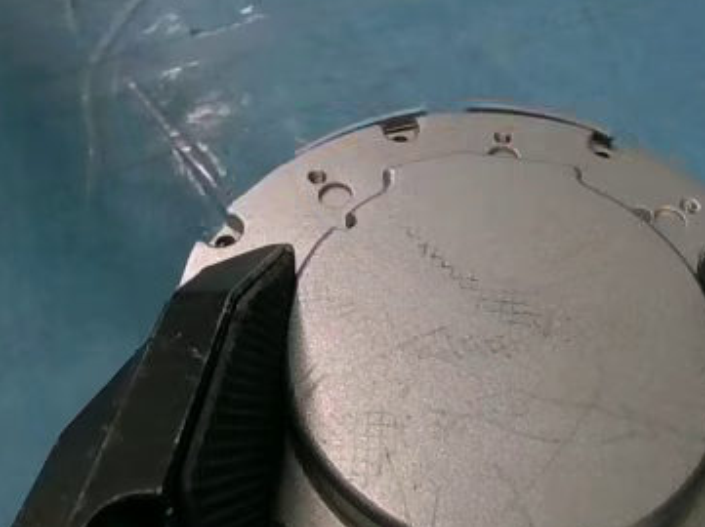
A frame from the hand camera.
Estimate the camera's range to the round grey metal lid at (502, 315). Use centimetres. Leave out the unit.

9.4

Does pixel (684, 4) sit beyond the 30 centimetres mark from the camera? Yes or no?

no

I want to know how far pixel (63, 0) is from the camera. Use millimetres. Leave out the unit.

244

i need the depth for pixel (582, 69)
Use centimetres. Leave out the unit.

19.8

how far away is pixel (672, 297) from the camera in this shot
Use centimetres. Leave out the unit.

9.5

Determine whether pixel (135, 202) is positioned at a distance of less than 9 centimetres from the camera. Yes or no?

no

